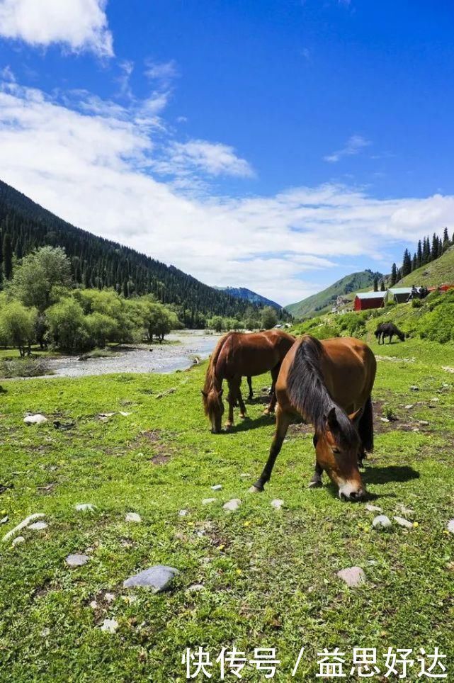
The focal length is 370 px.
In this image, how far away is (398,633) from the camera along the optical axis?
3189 mm

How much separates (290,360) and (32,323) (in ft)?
195

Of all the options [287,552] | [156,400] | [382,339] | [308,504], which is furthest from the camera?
[382,339]

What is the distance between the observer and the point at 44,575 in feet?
13.1

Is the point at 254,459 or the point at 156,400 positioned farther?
the point at 156,400

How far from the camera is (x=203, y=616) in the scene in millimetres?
3443

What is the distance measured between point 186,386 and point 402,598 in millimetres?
13416

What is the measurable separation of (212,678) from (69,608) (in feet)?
5.04

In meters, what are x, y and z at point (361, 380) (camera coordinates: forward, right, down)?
(7.83, 2.87, 0.84)

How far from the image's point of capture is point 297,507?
17.6 feet

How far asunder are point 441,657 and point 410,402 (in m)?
10.5

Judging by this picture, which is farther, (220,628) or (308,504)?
(308,504)

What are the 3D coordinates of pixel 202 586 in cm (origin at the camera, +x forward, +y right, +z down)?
(379, -25, 253)

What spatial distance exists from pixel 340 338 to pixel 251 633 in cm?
636

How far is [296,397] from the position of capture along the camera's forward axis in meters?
5.97

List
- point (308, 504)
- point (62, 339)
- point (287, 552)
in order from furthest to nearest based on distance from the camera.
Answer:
point (62, 339) > point (308, 504) > point (287, 552)

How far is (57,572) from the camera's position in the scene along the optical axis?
4047mm

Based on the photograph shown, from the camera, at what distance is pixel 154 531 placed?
4.79 m

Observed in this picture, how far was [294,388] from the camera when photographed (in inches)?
239

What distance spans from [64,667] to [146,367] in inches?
1577

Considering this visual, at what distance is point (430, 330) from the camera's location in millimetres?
26359

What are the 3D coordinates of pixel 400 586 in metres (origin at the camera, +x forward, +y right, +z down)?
(3.68, 1.74, 2.45)

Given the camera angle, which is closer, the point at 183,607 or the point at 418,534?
the point at 183,607
